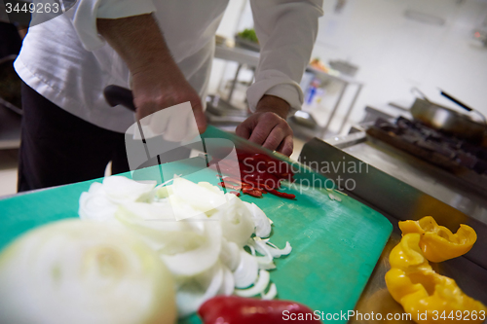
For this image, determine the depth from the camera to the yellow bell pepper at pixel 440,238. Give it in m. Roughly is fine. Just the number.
0.39
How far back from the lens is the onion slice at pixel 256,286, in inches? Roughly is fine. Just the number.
12
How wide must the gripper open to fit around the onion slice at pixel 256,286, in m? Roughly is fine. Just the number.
0.01
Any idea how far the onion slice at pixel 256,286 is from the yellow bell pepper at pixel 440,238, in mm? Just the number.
227
